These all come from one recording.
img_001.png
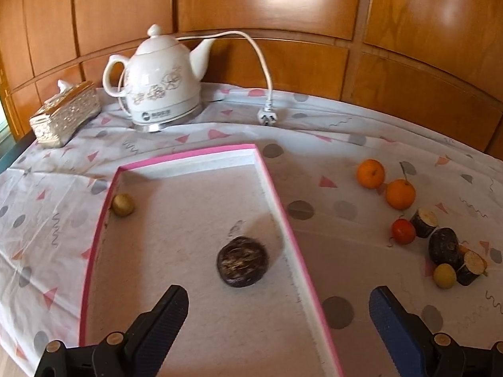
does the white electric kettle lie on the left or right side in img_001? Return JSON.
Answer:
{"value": "left"}
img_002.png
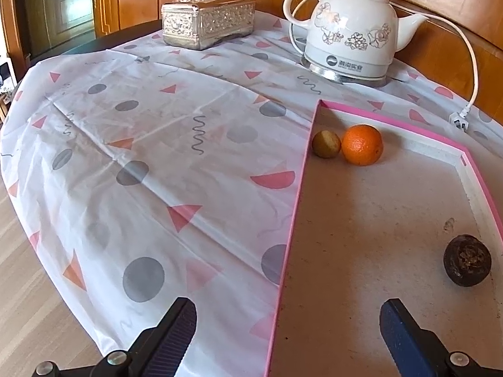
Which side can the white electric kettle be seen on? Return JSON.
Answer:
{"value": "right"}
